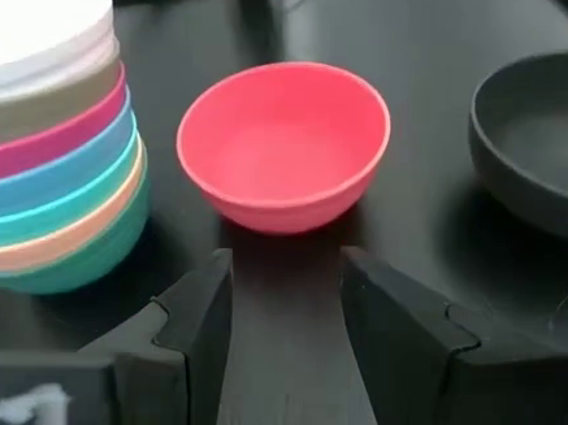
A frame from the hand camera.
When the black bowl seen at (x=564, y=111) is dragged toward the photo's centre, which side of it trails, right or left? Right
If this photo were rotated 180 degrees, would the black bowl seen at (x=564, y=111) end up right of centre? No
